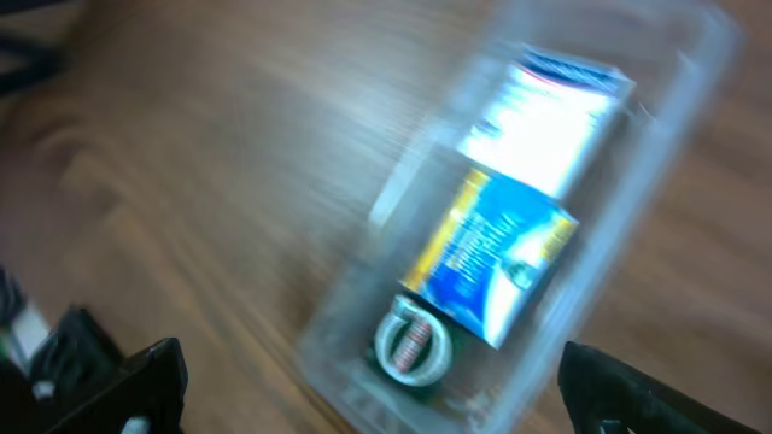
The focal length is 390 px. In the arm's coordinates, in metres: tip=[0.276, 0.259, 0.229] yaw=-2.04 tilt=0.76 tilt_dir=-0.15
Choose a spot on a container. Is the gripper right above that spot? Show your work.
Container: pixel (664, 37)
Where the gripper would land: (470, 340)
Offset right in the image ≈ 0.176 m
Offset up in the image ≈ 0.245 m
Image right, in the arm's axes = (cos(yaw), sin(yaw)) = (cos(-2.04), sin(-2.04)) = (-0.452, -0.892)
Image up, in the arm's axes = (-sin(yaw), cos(yaw)) = (0.892, -0.452)
Move = offset right × image right + offset up × image up = 0.176 × (-0.452, -0.892) + 0.245 × (0.892, -0.452) = (0.139, -0.268) m
Goal = tip + move = (0.276, 0.259) + (0.139, -0.268) = (0.415, -0.009) m
Distance to move = √(0.139² + (-0.268)²) = 0.302 m
Lined up (within 0.02 m)? 0.302 ≥ 0.02, so no
